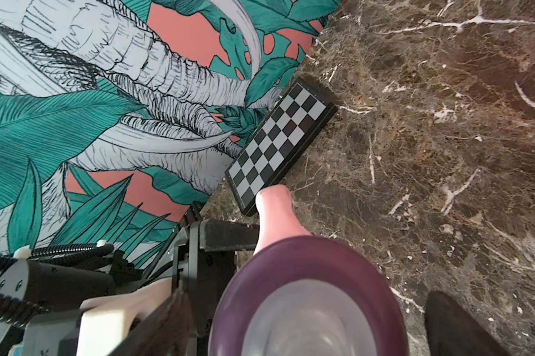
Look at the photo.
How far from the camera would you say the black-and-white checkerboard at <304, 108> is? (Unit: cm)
58.2
